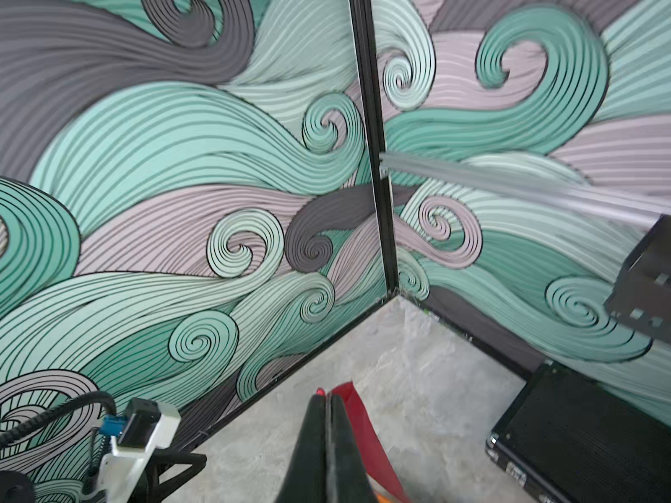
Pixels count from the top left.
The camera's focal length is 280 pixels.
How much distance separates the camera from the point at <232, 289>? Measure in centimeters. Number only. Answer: 60.6
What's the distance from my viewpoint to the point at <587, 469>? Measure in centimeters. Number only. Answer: 44.7
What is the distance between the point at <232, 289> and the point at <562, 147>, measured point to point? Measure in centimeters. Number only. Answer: 61.2
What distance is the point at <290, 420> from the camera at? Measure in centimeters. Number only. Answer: 62.9
